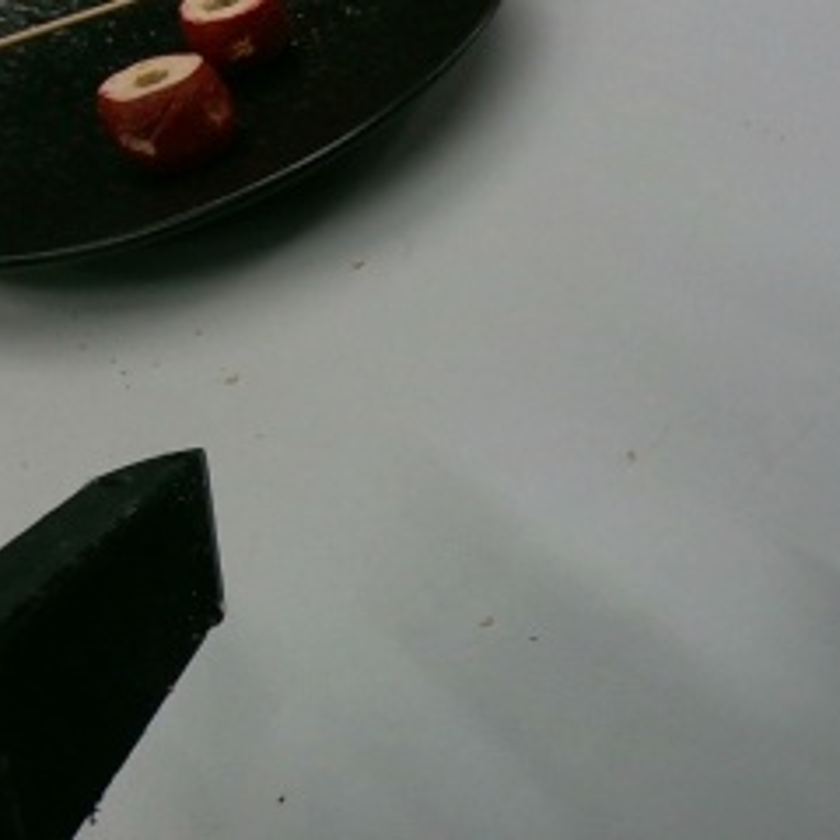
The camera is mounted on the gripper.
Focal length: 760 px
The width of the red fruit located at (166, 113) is 2.9 cm.
